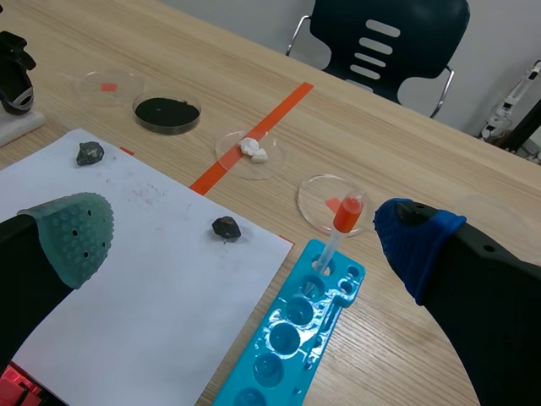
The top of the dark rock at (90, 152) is 2 centimeters above the table.
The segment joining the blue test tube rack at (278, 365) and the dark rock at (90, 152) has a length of 29 centimeters.
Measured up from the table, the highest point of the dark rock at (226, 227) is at 2 centimeters.
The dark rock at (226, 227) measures 2 centimeters across.
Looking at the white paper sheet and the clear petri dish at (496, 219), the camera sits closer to the white paper sheet.
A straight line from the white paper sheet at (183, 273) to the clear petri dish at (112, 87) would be 30 centimeters long.
